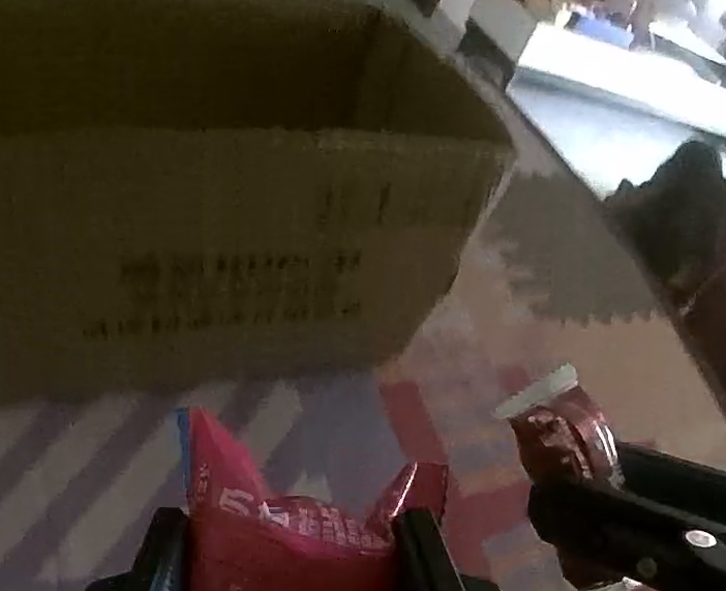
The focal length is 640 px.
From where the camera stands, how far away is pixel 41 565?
0.746ft

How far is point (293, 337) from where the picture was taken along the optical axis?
306 mm

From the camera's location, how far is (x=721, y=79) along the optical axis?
9.333 feet

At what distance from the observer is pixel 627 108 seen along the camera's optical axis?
2864 millimetres

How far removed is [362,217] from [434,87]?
108 mm

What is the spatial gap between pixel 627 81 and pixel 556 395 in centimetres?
279.3

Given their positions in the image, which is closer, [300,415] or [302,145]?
[302,145]

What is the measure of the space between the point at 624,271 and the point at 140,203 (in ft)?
1.458

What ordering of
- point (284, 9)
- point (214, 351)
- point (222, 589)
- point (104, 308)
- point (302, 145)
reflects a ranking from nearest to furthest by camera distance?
point (222, 589)
point (302, 145)
point (104, 308)
point (214, 351)
point (284, 9)

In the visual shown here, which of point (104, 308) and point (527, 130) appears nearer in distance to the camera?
point (104, 308)

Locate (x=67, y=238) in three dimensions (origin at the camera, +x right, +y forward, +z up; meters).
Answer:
(-0.101, 0.204, 0.022)

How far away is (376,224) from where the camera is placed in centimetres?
26.1

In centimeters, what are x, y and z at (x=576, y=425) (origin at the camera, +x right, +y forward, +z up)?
(5.5, 15.3, -3.2)

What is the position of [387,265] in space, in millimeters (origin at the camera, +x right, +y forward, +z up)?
(11, 286, 14)

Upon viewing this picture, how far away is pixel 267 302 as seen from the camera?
0.906 ft

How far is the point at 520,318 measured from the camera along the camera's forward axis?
0.434 metres

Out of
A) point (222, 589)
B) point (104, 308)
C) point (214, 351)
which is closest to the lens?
point (222, 589)

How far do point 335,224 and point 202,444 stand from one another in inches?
5.87

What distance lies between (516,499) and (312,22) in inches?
11.30

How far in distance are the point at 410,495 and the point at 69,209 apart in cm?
14.5

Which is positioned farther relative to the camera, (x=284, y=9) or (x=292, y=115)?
(x=292, y=115)

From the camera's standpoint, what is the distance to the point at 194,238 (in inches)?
8.99

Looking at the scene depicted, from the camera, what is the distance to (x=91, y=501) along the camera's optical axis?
25.4 centimetres
